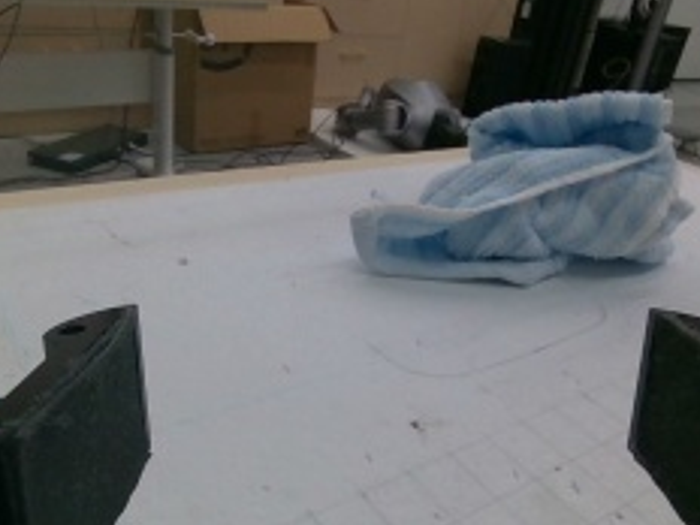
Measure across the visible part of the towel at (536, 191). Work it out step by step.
Real size ≈ 18.4 cm
Edges: (350, 222), (678, 168)
Apparent size = sqrt((678 - 350)^2 + (222 - 168)^2) = 332 px
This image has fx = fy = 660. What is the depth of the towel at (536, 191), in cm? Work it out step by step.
Depth = focal length * real size / apparent size = 660 * 18.4 / 332 = 36.6 cm
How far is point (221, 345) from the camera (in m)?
0.276
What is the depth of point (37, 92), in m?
1.754
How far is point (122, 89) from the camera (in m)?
1.899
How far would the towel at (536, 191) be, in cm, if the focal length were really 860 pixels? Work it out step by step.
Depth = focal length * real size / apparent size = 860 * 18.4 / 332 = 47.7 cm
